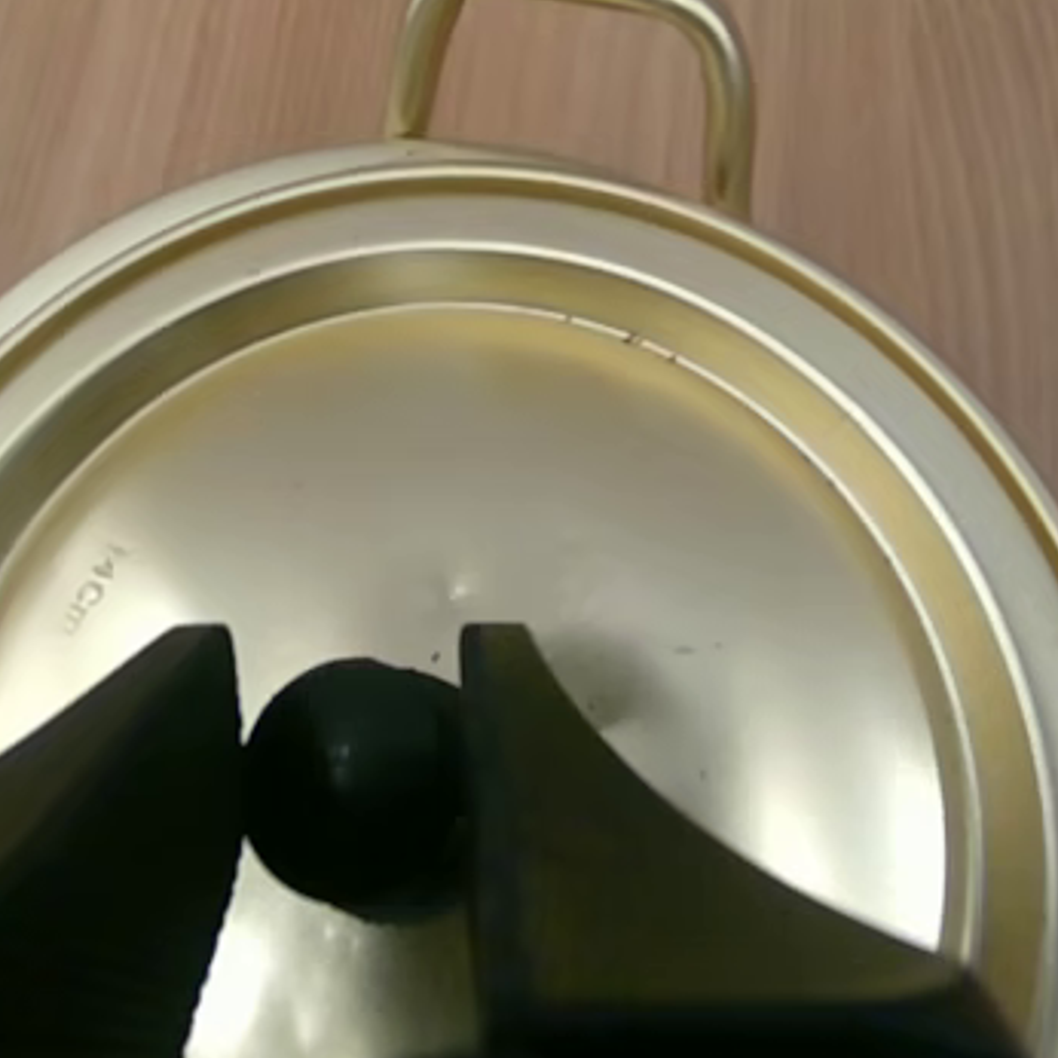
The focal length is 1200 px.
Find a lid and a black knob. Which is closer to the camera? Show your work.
Lid: at (365, 399), depth ~ 16.3 cm
Black knob: at (356, 821), depth ~ 11.2 cm
Comparison: 11.2 < 16.3
Closer to the camera: black knob
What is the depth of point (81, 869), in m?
0.079
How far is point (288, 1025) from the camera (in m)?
0.129
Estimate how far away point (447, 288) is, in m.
0.166
